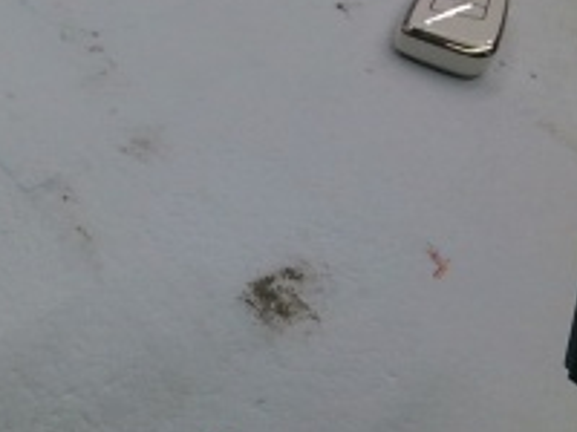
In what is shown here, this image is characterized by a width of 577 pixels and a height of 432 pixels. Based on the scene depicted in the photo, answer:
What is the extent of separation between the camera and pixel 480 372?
19.2 cm

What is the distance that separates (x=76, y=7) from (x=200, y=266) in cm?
13.9

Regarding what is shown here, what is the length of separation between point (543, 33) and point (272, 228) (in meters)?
0.19

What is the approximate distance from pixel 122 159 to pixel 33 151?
31 millimetres

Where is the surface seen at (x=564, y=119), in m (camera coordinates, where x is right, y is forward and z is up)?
(0.112, 0.274, 0.040)

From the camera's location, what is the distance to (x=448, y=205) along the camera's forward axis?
230 millimetres

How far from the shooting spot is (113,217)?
7.77 inches

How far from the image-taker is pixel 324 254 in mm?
206

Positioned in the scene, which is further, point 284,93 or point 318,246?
point 284,93

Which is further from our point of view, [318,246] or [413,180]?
[413,180]

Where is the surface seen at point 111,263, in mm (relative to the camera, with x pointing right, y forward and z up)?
(-54, 187, -15)

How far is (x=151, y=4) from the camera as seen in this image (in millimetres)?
268

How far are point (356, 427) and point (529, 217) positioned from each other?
107 millimetres

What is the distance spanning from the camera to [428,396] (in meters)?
0.18

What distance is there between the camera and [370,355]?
0.615 feet

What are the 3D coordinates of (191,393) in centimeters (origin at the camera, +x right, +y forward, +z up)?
(-2.7, 16.8, -4.8)

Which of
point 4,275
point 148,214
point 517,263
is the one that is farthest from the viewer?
point 517,263

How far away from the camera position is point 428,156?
0.798ft

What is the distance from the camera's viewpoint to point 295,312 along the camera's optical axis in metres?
0.19

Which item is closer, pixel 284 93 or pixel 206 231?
pixel 206 231

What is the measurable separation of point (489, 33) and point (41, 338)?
0.706 feet

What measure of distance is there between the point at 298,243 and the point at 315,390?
50 mm

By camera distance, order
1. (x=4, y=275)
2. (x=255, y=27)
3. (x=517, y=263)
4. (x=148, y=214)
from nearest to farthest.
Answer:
(x=4, y=275)
(x=148, y=214)
(x=517, y=263)
(x=255, y=27)
